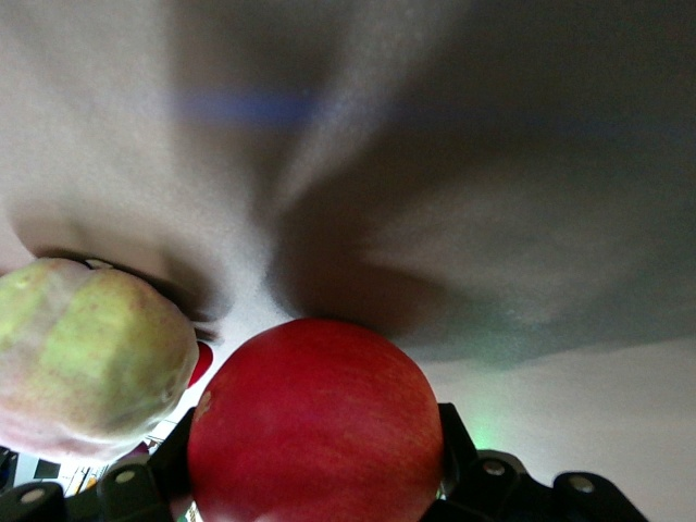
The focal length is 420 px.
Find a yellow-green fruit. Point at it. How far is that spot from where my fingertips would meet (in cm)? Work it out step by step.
Where the fingertips would meet: pixel (323, 416), depth: about 16.4 cm
Yellow-green fruit: pixel (88, 359), depth: about 13.3 cm
Forward = object depth - fingertip depth = 13.3 - 16.4 = -3.1 cm
Right of the fingertips: about -7.3 cm
Down from the fingertips: about -2.9 cm
Distance = sqrt(forward^2 + right^2 + down^2) = sqrt((-3.1)^2 + (-7.3)^2 + (-2.9)^2) = 8.4 cm
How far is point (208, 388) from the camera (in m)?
0.129
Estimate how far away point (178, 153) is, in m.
0.088
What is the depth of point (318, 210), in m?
0.094
